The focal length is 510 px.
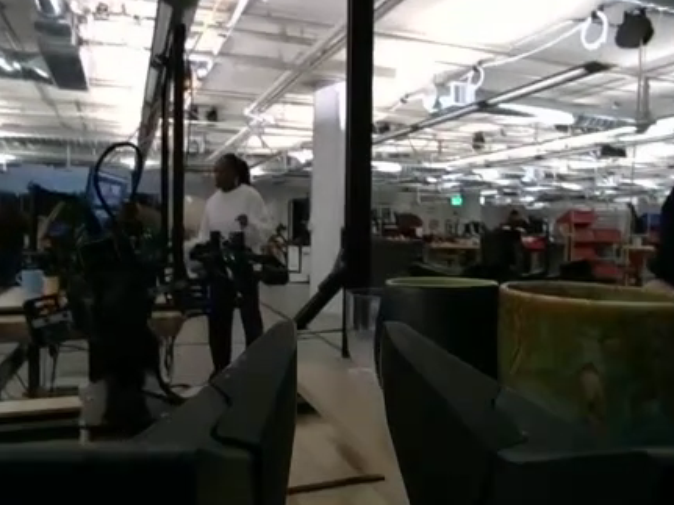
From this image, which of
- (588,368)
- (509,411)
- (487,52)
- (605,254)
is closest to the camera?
(509,411)

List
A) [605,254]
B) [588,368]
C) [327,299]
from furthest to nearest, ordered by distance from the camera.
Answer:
[605,254], [327,299], [588,368]

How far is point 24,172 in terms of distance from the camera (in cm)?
488.9

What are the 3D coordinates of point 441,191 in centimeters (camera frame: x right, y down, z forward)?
(111.9, -65.6, 556.6)

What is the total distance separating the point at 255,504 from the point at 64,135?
5.728 metres

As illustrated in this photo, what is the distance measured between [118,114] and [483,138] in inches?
150.65

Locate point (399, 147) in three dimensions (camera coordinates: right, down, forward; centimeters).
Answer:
(66.1, -112.2, 550.9)

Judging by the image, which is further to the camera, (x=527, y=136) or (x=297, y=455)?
(x=527, y=136)

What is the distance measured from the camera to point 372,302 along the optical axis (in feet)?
1.698

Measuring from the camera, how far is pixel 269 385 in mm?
75

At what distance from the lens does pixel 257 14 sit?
4105 millimetres

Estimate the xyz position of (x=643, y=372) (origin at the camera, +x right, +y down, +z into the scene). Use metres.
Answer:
(0.146, 0.057, 0.250)

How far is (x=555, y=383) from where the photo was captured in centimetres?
25.8

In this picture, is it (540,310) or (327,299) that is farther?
(327,299)

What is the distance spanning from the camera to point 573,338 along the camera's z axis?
0.828ft

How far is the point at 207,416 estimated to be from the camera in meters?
0.065

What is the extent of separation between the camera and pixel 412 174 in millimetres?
5524

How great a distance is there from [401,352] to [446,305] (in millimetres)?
296

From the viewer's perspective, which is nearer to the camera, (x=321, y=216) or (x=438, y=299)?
(x=438, y=299)

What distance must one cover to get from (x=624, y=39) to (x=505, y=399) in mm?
4680

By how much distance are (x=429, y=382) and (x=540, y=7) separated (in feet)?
14.442

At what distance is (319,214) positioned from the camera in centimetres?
487.2

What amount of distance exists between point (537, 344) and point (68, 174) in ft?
18.063
